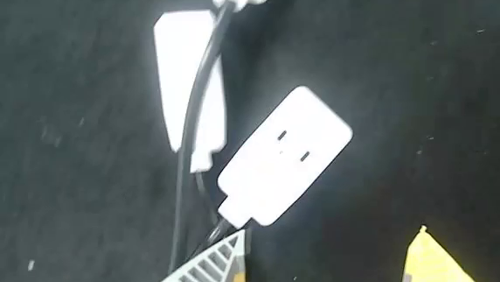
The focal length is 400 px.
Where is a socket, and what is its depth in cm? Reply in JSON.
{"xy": [284, 155], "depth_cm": 14.9}
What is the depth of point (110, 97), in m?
0.170
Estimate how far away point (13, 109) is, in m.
0.169
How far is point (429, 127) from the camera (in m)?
0.171
